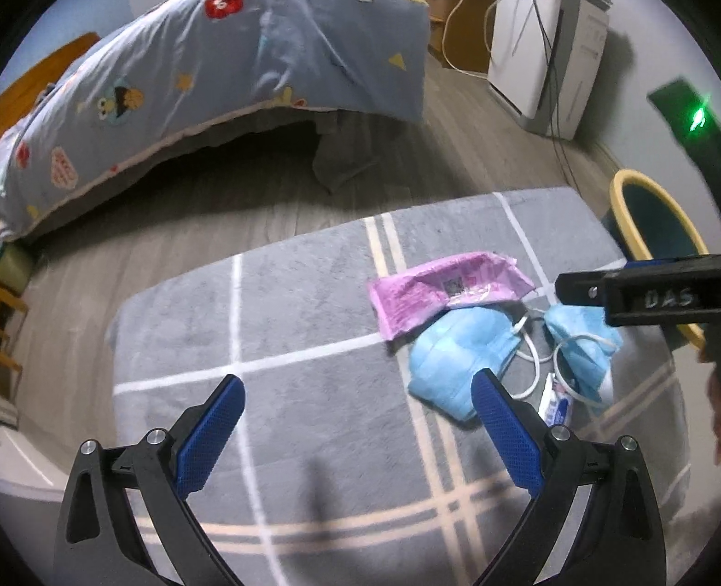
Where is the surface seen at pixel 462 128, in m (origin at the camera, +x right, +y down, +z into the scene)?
(0.309, -0.499, 0.717)

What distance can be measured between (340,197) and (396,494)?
55.3 centimetres

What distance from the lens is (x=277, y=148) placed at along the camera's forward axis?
0.699 meters

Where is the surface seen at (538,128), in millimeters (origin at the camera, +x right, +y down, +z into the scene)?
(605, -561, 703)

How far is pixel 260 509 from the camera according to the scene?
0.453 feet

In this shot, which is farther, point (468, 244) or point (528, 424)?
point (468, 244)

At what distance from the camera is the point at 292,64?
34.4 centimetres

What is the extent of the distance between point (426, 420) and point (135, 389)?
235mm

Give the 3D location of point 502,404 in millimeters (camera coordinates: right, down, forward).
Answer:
(48, 37, 82)

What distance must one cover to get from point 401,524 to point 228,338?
0.588 feet

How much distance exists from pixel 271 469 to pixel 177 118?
627mm

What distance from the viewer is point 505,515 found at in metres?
0.125

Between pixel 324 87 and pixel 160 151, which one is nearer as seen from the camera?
pixel 324 87

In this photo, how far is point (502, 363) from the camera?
0.533ft

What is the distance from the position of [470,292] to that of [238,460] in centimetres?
19.6

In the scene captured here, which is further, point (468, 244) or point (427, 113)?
point (427, 113)

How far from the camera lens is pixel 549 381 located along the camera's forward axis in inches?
6.32

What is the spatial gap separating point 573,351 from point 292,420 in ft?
0.645

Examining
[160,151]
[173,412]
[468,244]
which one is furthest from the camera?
[160,151]

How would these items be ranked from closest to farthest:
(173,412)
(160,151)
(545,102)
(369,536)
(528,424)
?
(528,424) → (369,536) → (173,412) → (160,151) → (545,102)

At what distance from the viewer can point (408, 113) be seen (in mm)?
456

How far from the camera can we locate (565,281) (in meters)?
0.131

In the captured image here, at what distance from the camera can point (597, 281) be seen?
10.6 cm
